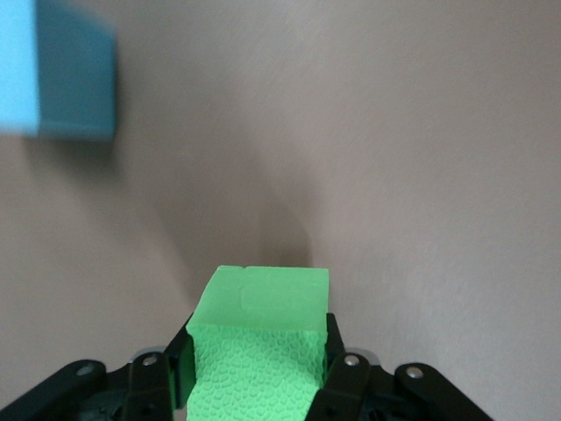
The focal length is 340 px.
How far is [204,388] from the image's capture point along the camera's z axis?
14.0 centimetres

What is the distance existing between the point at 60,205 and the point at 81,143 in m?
0.043

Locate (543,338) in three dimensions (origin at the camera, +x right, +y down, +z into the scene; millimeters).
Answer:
(157, 74, 203)

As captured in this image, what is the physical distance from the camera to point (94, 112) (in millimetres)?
182

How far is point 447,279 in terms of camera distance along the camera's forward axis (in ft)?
0.662

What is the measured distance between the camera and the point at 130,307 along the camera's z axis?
0.727 ft

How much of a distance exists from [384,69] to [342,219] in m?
0.087

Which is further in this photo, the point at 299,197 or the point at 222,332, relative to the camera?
the point at 299,197

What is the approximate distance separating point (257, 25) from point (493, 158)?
0.151m

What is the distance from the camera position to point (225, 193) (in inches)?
8.05

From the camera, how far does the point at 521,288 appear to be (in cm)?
19.9

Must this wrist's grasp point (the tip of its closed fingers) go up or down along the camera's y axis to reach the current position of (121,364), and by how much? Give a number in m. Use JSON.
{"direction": "down", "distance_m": 0.040}

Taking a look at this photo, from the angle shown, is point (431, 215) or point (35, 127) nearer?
point (35, 127)

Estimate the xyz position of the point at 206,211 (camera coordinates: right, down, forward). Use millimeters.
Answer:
(-47, -1, 207)

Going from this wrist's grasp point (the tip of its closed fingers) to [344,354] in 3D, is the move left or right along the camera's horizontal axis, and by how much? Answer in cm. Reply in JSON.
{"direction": "right", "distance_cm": 3.2}

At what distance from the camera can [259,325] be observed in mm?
139

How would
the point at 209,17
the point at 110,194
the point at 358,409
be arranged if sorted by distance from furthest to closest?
the point at 110,194
the point at 209,17
the point at 358,409

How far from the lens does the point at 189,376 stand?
134mm

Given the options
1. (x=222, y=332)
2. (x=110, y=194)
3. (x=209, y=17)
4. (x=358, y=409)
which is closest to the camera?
(x=358, y=409)

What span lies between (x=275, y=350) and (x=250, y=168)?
0.105 m

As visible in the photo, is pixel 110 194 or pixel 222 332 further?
pixel 110 194

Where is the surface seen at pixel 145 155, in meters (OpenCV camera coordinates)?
(-0.083, -0.035, 0.204)

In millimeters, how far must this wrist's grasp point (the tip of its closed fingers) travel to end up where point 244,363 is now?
26

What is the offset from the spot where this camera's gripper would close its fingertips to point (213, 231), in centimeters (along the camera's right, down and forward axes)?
(-3.3, -5.1, 4.5)

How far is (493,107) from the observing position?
184 mm

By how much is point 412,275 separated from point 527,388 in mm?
102

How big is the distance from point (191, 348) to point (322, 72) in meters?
0.155
